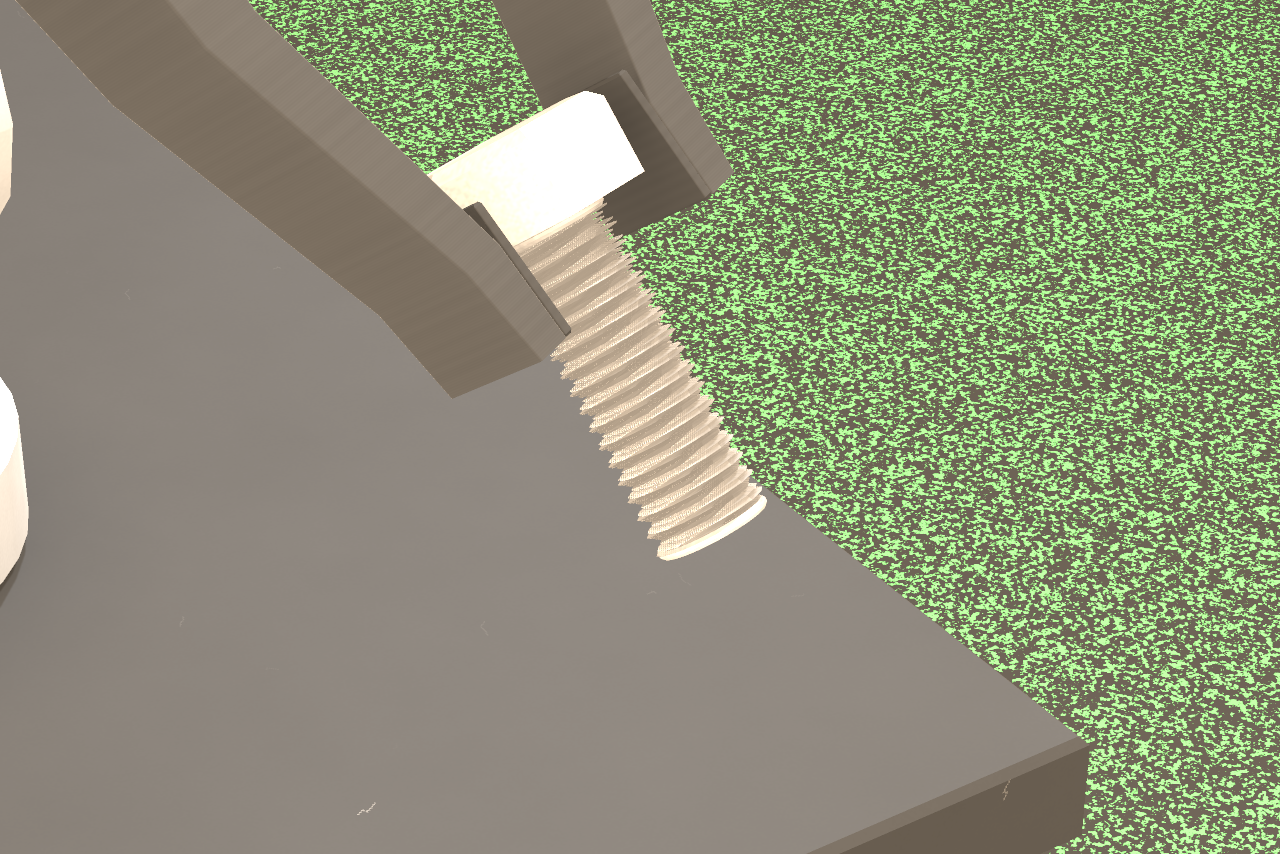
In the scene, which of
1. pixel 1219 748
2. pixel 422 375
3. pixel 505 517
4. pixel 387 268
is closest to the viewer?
pixel 387 268

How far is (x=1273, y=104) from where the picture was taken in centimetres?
303.0

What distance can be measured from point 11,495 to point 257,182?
1.071ft

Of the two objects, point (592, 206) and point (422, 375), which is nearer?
point (592, 206)

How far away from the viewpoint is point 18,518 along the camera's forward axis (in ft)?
2.716

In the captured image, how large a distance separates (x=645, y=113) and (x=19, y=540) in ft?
1.094

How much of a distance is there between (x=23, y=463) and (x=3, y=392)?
1.8cm

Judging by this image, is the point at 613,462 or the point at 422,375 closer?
the point at 613,462

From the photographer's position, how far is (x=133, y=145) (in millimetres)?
1018

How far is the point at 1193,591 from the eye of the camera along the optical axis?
7.872 feet

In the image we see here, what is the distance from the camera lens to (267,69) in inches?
19.50

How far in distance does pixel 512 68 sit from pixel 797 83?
0.255m

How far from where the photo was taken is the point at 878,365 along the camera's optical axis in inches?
104.51

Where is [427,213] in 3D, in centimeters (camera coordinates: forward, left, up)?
(50.9, 3.1, 3.1)

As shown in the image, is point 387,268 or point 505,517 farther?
point 505,517

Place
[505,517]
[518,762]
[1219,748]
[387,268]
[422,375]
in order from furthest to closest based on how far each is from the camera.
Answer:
[1219,748] > [422,375] > [505,517] > [518,762] > [387,268]

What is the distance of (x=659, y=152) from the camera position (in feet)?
1.788

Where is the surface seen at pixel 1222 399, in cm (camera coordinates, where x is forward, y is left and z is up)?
(261.4, -44.1, 2.1)

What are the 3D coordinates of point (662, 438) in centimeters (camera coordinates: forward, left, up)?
(53.6, -0.3, -0.2)

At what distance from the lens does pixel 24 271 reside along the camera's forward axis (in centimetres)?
95.5

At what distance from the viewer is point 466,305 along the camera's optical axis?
1.693 ft

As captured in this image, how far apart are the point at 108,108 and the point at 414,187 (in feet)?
1.800

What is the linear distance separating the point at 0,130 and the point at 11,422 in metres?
0.085
